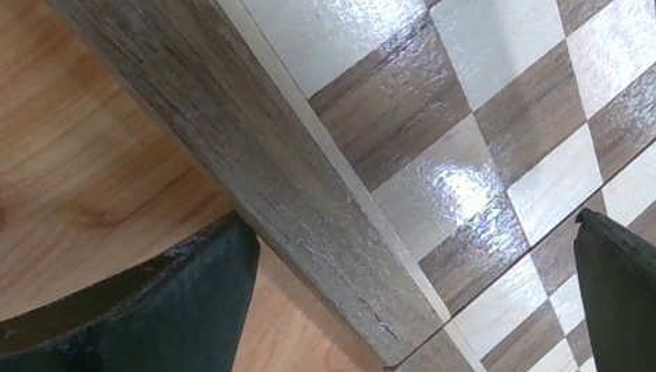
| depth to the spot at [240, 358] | 182 millimetres. |
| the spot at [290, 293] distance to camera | 177 millimetres. |
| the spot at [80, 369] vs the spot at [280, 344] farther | The spot at [280, 344]. |
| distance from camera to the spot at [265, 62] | 116 millimetres. |
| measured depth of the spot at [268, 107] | 121 millimetres. |
